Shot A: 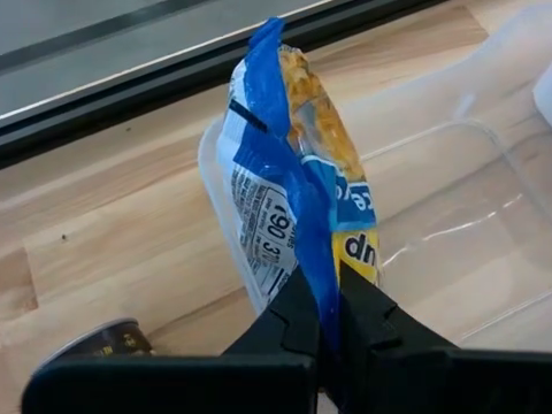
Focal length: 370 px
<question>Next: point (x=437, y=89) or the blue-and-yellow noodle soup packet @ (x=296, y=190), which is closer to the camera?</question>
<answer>The blue-and-yellow noodle soup packet @ (x=296, y=190) is nearer.</answer>
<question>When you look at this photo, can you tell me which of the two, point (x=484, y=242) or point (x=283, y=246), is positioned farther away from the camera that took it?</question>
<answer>Point (x=484, y=242) is further.</answer>
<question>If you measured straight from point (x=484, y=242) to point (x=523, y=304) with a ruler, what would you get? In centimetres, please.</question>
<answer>Around 4.0 cm.</answer>
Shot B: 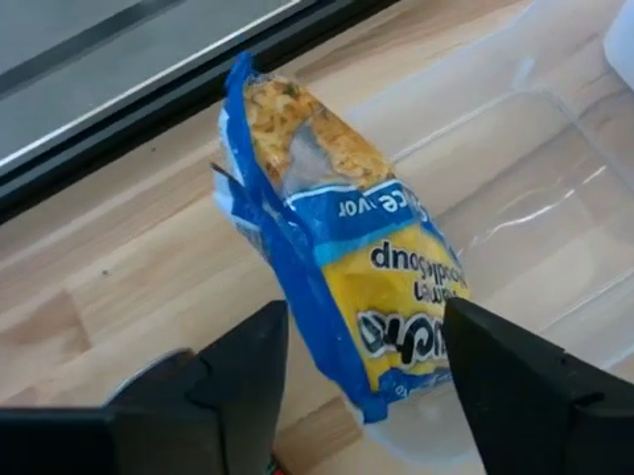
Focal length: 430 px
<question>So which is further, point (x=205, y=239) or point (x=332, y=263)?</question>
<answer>Point (x=205, y=239) is further away.</answer>
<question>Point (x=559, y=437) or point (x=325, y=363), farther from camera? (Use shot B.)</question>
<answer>I'd go with point (x=325, y=363).</answer>
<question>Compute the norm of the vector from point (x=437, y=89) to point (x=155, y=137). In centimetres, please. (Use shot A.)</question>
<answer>Roughly 19.8 cm.</answer>
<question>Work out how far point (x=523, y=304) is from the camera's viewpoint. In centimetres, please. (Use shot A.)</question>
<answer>20.6 cm, roughly.</answer>
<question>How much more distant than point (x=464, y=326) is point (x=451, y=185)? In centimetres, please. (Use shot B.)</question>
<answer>14.8 cm behind.</answer>
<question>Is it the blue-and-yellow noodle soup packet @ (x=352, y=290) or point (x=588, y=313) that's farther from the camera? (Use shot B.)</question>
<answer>Point (x=588, y=313) is further away.</answer>
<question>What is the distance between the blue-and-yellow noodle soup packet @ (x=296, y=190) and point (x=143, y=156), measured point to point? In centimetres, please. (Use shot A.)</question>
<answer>17.5 cm or so.</answer>
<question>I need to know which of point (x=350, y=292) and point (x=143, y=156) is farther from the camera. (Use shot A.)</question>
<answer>My answer is point (x=143, y=156).</answer>
